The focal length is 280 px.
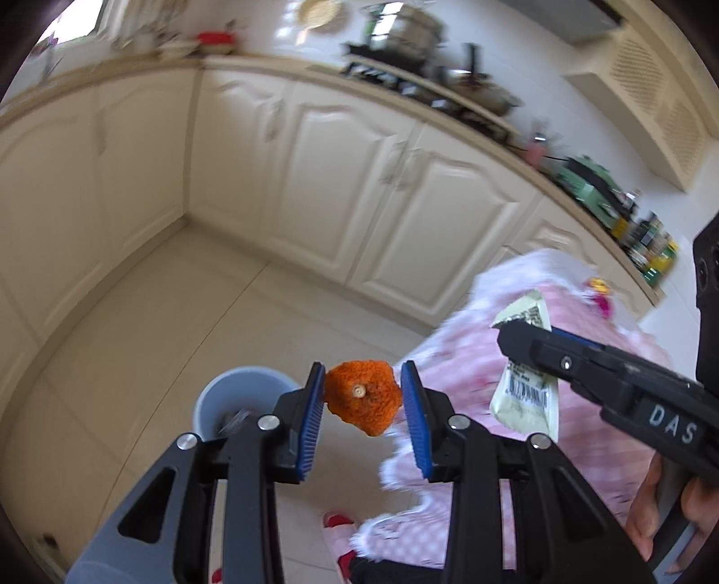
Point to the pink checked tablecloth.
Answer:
[580, 454]

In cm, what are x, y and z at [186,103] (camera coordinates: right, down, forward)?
(-63.9, -72.0, 66.0)

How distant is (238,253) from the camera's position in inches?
43.69

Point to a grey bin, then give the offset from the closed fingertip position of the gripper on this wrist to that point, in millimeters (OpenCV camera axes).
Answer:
[234, 398], offset (-290, 188, 425)

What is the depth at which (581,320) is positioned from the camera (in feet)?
0.731

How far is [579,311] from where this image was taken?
0.776 ft

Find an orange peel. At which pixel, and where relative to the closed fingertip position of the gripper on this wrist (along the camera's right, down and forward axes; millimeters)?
[365,400], offset (2, 6, -22)

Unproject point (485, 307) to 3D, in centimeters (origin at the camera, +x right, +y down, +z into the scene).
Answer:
(15.4, 0.9, 32.0)

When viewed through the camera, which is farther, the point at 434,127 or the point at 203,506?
the point at 434,127

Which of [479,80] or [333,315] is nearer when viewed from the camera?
[479,80]

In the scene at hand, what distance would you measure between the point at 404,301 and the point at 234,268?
0.694m

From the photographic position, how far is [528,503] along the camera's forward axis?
0.148ft

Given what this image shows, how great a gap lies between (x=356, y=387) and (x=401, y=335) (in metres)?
1.033

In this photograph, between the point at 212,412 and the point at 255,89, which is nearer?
the point at 212,412

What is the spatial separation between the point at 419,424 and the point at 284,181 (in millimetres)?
934

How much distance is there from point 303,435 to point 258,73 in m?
0.979

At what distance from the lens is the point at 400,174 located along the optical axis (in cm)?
74.8

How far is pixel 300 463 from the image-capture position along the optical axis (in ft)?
0.205

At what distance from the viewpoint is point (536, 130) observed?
0.907m

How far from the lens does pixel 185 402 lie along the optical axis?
63.2cm
